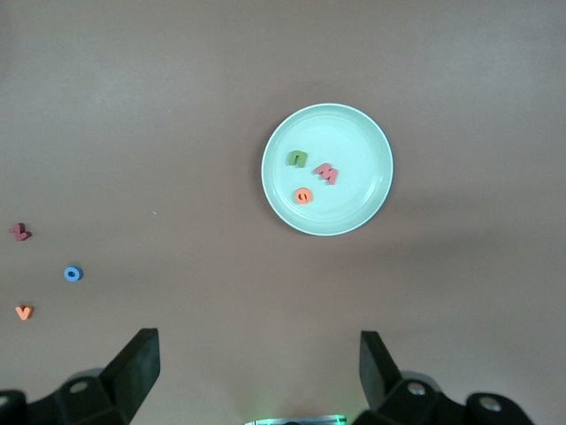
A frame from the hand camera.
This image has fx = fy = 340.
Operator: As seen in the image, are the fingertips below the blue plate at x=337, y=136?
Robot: yes
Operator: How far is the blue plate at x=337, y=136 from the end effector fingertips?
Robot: about 406mm
